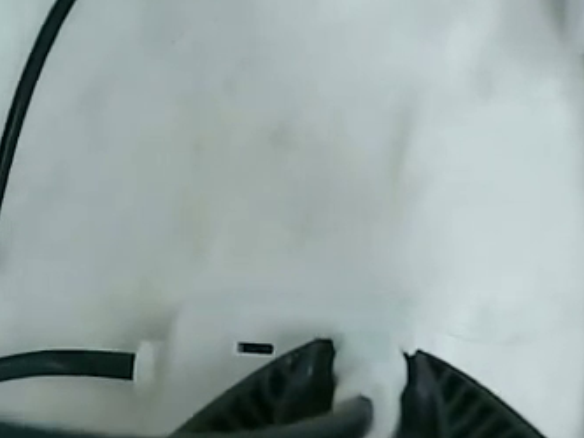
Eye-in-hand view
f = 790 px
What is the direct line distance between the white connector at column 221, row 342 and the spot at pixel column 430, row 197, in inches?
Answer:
About 2.0 inches.
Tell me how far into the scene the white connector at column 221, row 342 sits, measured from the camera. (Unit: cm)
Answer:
The white connector at column 221, row 342 sits about 14.5 centimetres away.
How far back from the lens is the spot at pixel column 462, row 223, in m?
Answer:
The spot at pixel column 462, row 223 sits about 0.160 metres away.
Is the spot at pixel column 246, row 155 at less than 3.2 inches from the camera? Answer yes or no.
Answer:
no
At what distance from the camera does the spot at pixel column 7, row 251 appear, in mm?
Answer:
It's 180 millimetres away.
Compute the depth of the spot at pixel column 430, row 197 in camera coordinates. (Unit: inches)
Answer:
The camera is 6.4 inches from the spot at pixel column 430, row 197.
